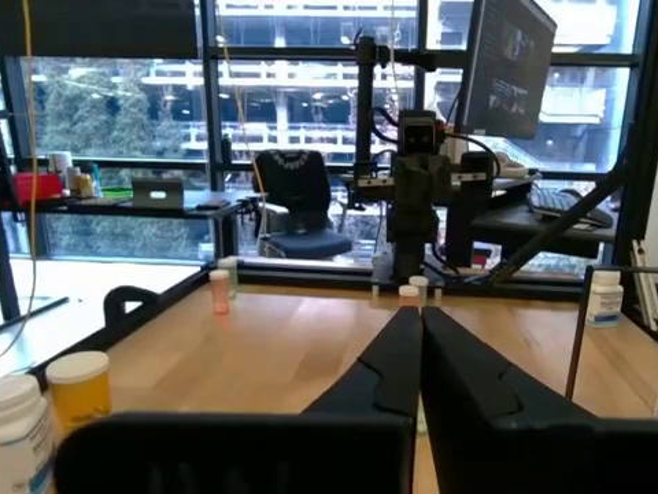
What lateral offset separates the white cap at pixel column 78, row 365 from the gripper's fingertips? left by 27.2 centimeters
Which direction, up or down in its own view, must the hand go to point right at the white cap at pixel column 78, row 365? down
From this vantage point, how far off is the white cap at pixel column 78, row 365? 38.1 centimeters
